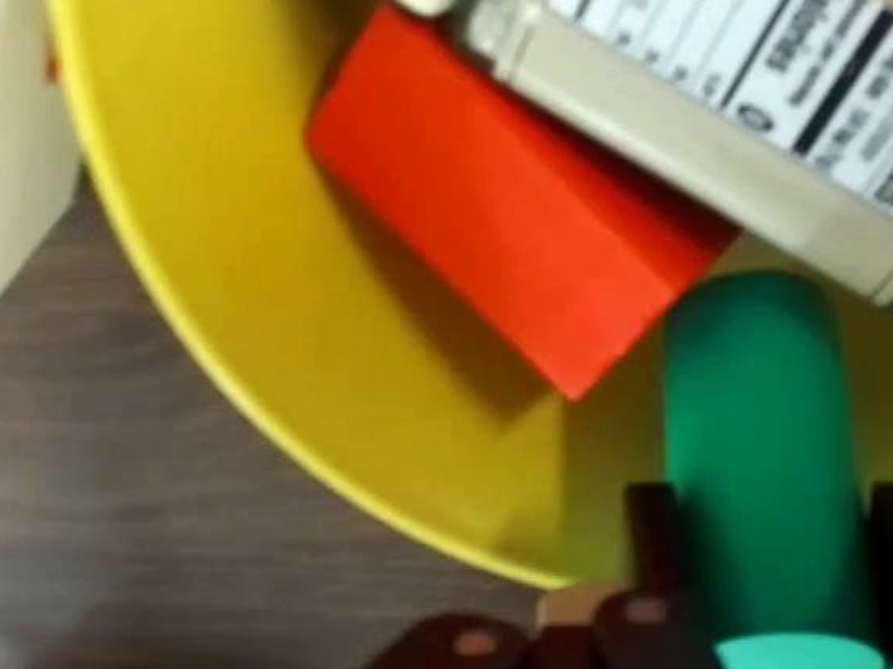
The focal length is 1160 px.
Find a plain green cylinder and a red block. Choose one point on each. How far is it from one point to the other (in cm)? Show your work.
Plain green cylinder: pixel (759, 411), depth: about 16.3 cm
Red block: pixel (555, 234), depth: about 16.0 cm
Difference in the image plane: about 3.8 cm
Depth difference = 16.3 - 16.0 = 0.3 cm
Straight-line distance = sqrt(difference in the image plane^2 + depth difference^2) = sqrt(3.8^2 + 0.3^2) = 3.8 cm
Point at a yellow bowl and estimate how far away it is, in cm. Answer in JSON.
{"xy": [414, 432], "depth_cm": 17.8}
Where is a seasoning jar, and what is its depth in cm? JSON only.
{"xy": [773, 24], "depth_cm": 13.8}
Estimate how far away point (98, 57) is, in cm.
13.7
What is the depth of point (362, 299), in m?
0.18
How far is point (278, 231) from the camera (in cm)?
16.9
